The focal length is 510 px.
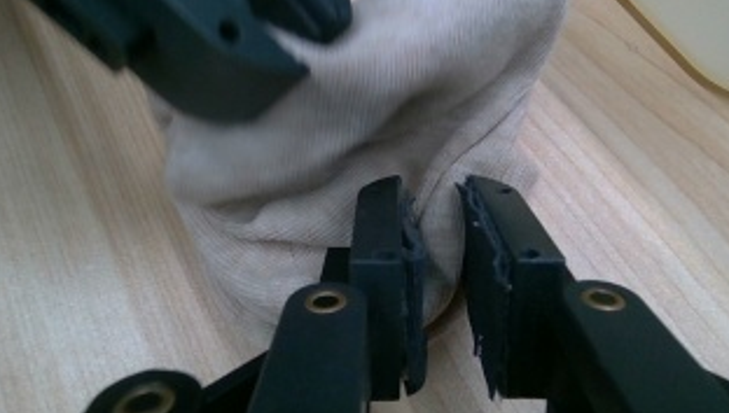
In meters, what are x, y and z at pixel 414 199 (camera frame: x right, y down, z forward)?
(0.009, -0.001, 0.091)

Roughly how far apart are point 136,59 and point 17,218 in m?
0.074

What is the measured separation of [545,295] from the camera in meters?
0.065

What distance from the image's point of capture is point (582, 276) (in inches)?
4.65

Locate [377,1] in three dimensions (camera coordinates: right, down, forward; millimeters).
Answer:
(2, -31, 75)

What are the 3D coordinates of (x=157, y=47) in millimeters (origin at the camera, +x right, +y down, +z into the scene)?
(-27, -21, 67)

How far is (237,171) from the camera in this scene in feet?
0.262

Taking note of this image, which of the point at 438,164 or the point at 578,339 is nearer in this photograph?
the point at 578,339

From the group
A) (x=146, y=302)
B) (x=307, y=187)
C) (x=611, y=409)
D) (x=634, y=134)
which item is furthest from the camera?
(x=634, y=134)

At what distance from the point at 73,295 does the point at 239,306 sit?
36mm

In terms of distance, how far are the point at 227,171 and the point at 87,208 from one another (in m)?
0.059

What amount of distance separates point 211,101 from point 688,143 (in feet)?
0.415

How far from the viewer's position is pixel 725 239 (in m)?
0.123

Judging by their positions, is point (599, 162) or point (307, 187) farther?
point (599, 162)

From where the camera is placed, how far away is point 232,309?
113 mm

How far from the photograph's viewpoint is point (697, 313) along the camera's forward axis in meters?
0.115

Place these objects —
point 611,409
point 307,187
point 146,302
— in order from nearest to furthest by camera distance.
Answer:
point 611,409, point 307,187, point 146,302

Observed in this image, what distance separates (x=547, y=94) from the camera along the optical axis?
13.9 centimetres

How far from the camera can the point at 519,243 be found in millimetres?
69

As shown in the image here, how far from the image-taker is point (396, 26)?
0.234 ft

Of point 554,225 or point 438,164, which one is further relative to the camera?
point 554,225

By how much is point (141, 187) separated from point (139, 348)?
3.8cm

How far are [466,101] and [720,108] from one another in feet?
0.334
